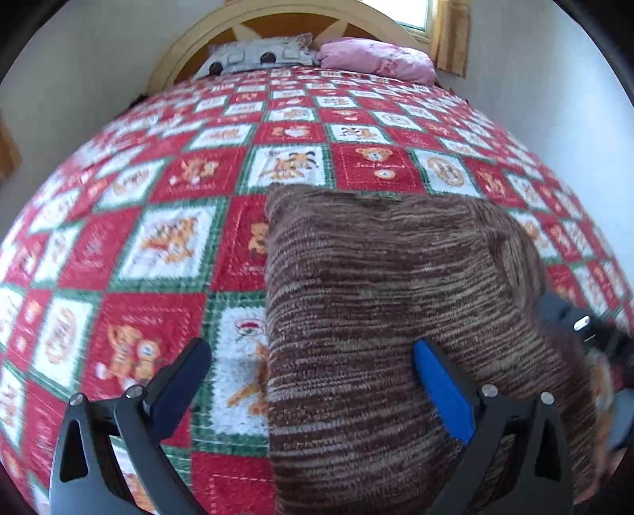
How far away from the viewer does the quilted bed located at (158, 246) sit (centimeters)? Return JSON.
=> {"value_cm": 16.5}
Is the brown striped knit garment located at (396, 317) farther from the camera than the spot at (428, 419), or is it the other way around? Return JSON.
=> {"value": "brown striped knit garment located at (396, 317)"}
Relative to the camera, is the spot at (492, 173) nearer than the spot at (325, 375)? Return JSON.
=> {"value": false}
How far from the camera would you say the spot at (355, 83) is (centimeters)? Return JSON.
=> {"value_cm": 57.8}
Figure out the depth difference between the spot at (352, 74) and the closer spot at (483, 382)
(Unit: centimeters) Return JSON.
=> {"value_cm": 60.2}
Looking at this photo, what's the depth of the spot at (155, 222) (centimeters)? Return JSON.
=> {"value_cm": 18.0}
